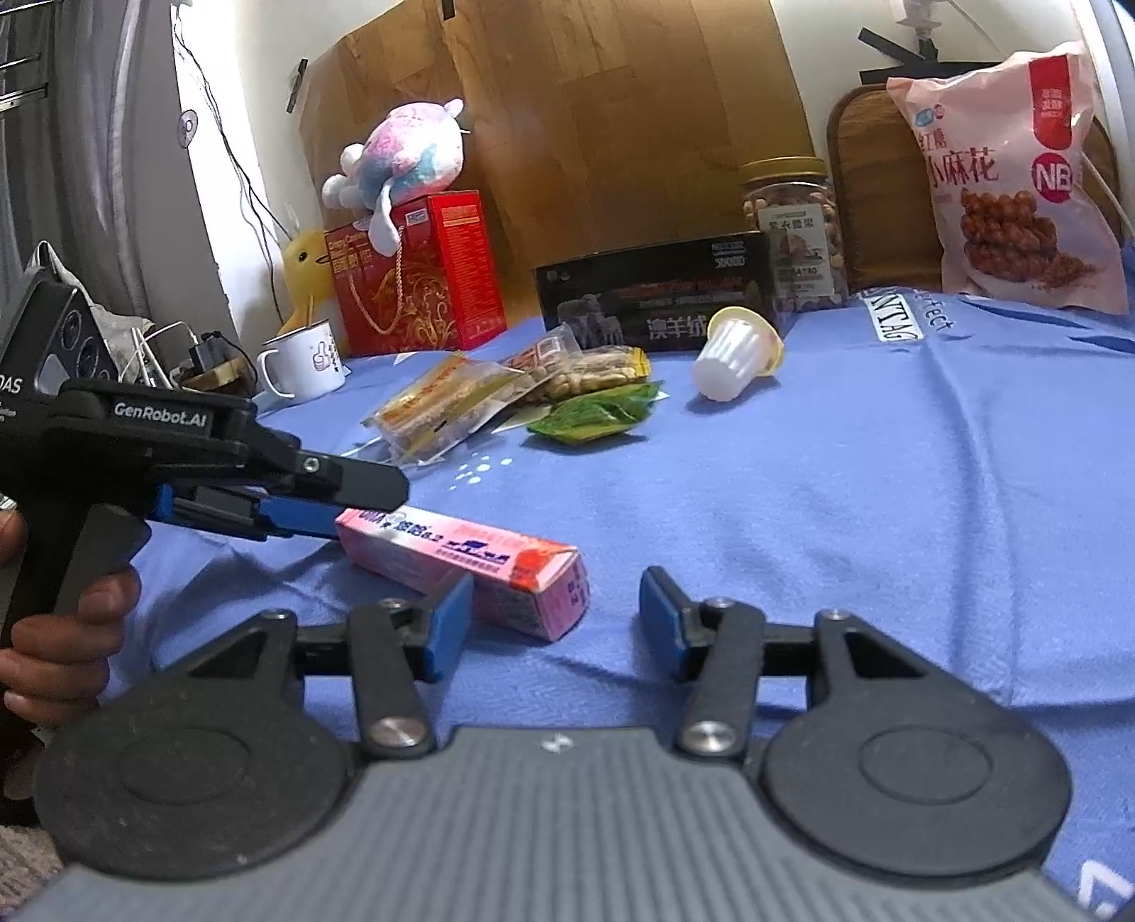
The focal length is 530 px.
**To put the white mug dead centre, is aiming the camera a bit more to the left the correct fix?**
yes

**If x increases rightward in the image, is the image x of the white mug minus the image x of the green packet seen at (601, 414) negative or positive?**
negative

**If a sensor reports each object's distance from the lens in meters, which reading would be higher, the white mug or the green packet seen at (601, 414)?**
the white mug

